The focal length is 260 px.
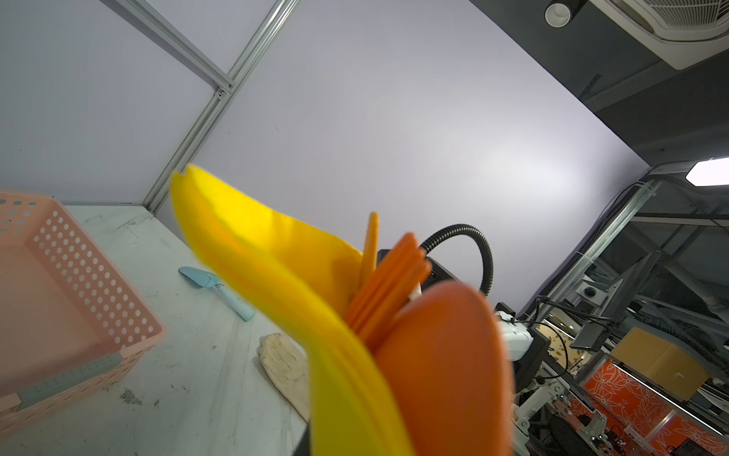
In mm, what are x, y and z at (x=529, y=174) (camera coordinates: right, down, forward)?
(461, -125, 686)

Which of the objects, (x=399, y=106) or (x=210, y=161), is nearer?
(x=399, y=106)

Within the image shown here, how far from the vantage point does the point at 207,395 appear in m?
0.414

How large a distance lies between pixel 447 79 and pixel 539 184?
360 mm

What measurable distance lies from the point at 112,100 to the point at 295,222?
2.146ft

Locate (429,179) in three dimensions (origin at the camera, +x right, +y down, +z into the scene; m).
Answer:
(0.198, -0.115, 0.706)

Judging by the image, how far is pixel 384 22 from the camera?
686 millimetres

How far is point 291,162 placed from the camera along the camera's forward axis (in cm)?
72.9

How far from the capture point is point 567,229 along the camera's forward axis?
0.689 meters

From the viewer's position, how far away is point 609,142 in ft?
2.178

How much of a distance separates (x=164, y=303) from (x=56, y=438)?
244mm

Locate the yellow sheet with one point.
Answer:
[252,253]

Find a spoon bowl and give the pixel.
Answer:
[446,363]

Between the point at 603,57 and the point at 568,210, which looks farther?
the point at 603,57

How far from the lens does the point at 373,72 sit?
2.287 feet

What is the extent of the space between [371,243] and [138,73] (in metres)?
0.668

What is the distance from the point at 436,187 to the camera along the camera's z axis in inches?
27.82

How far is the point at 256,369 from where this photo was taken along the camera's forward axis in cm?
52.4

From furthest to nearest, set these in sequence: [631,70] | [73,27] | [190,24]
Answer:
[631,70]
[190,24]
[73,27]
